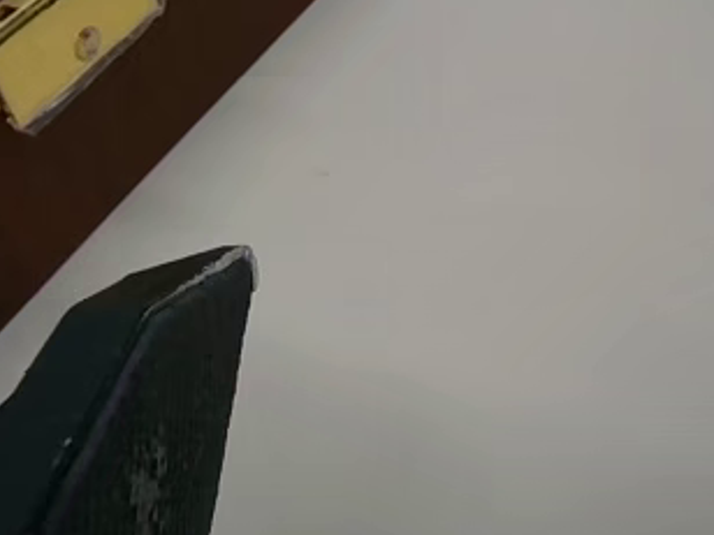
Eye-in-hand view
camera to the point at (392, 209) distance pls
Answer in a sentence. I'd estimate 17.0 centimeters.
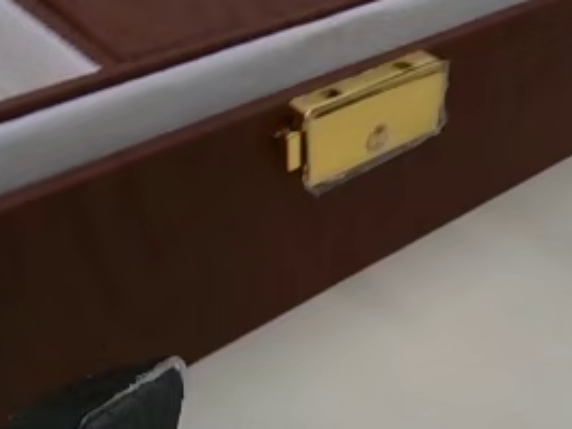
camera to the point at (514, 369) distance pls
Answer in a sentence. I'd estimate 16.5 centimeters.
